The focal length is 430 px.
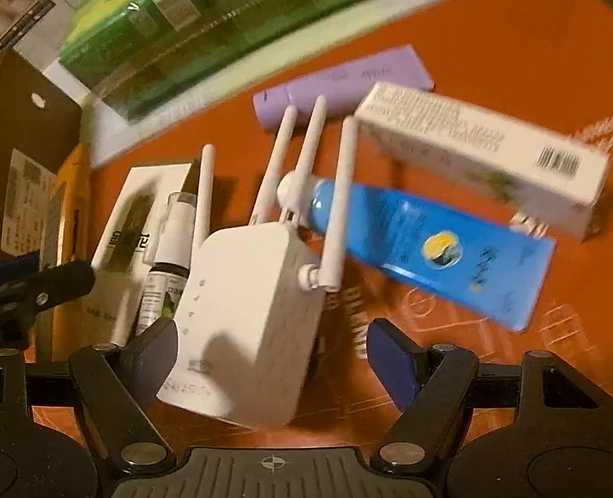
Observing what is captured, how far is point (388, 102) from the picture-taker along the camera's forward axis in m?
0.212

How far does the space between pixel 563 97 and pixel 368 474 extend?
0.238 metres

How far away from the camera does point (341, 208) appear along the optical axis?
19.1 cm

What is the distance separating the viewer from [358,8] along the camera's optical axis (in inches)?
11.99

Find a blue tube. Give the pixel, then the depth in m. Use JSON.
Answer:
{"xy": [439, 250], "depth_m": 0.204}

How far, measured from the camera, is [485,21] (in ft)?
0.832

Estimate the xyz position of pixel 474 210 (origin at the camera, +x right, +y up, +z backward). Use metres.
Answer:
(0.085, 0.019, -0.212)

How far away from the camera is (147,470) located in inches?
2.15

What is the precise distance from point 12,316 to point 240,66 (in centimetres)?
26.4

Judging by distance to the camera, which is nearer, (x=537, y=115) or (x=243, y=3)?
(x=537, y=115)

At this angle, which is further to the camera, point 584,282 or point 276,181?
point 276,181

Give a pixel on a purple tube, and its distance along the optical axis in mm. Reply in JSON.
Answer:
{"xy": [345, 85], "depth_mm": 255}

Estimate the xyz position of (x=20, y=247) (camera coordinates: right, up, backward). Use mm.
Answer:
(-206, -2, -272)

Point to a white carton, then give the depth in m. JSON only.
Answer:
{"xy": [480, 149], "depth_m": 0.181}

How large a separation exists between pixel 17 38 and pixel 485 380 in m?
0.681

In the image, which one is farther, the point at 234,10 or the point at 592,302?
the point at 234,10

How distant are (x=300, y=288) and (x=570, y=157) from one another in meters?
0.129

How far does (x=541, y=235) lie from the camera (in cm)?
19.1

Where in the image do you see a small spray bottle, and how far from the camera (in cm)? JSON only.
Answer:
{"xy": [171, 250], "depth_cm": 22.6}

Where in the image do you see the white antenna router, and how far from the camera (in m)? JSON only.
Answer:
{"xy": [244, 315], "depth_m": 0.174}

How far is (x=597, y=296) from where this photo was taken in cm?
16.9

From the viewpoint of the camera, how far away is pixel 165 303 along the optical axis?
0.711 feet
